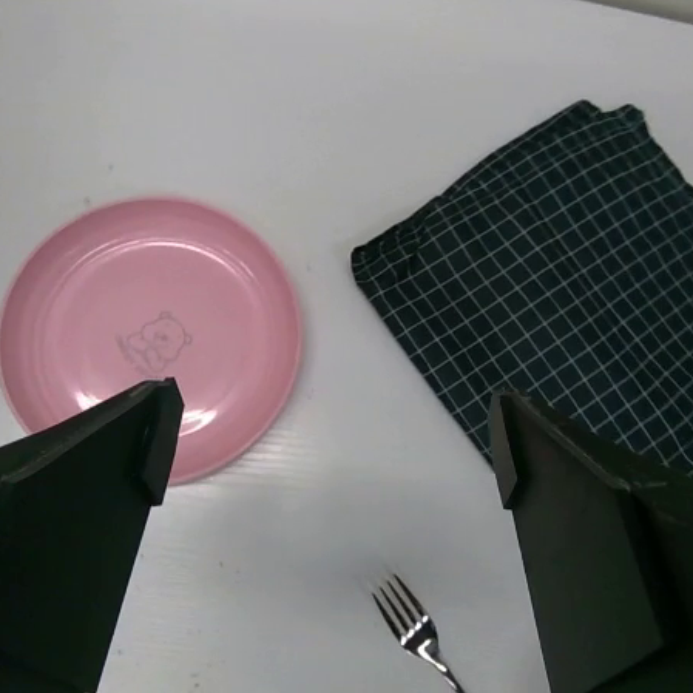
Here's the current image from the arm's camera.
### How far apart are the fingertips and the pink plate at pixel <150, 334>?
~310 mm

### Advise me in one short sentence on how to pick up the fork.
Grip it by the handle, keeping clear of the tines.

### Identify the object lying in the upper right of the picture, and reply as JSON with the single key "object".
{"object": "dark checkered cloth"}

### The fork at pixel <406, 611>: nearer than 770 mm to the end effector's fingertips?
yes

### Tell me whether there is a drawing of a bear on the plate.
Yes, there is.

